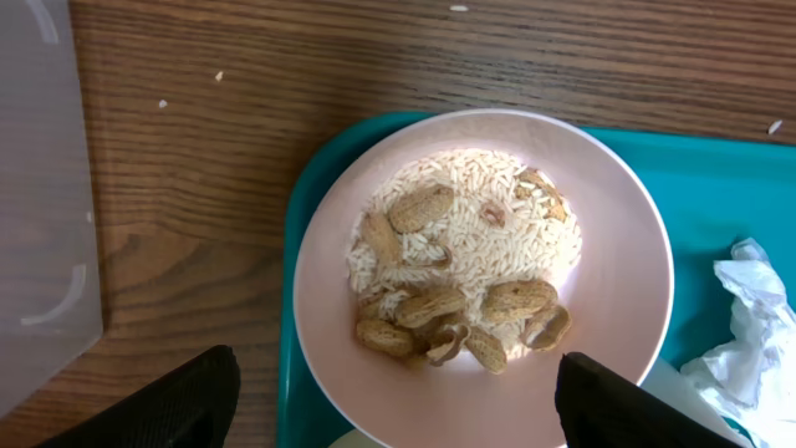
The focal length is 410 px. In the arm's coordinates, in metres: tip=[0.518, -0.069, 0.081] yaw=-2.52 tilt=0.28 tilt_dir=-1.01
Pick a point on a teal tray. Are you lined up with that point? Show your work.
Teal tray: pixel (719, 182)
Spot straight below the gripper: (393, 279)
Error right in the picture ≈ 0.133 m
Error up in the picture ≈ 0.040 m
Picture right, in the arm's axes = (cos(yaw), sin(yaw)) = (cos(-2.52), sin(-2.52)) = (-0.813, -0.582)
Picture up, in the arm's axes = (-sin(yaw), cos(yaw)) = (0.582, -0.813)
Move = error right × picture right + error up × picture up = 0.133 × (-0.813, -0.582) + 0.040 × (0.582, -0.813) = (-0.085, -0.110) m
Target = tip + move = (0.518, -0.069) + (-0.085, -0.110) = (0.433, -0.179) m
Distance to move = √((-0.085)² + (-0.110)²) = 0.139 m
Lined up (within 0.02 m)? 0.139 ≥ 0.02, so no
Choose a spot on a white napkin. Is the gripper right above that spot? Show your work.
White napkin: pixel (741, 375)
Spot straight below the gripper: (393, 279)
Error right in the picture ≈ 0.134 m
Error up in the picture ≈ -0.032 m
Picture right, in the arm's axes = (cos(yaw), sin(yaw)) = (cos(-2.52), sin(-2.52)) = (-0.813, -0.582)
Picture up, in the arm's axes = (-sin(yaw), cos(yaw)) = (0.582, -0.813)
Move = error right × picture right + error up × picture up = 0.134 × (-0.813, -0.582) + (-0.032) × (0.582, -0.813) = (-0.128, -0.052) m
Target = tip + move = (0.518, -0.069) + (-0.128, -0.052) = (0.390, -0.121) m
Distance to move = √((-0.128)² + (-0.052)²) = 0.138 m
Lined up (within 0.02 m)? 0.138 ≥ 0.02, so no
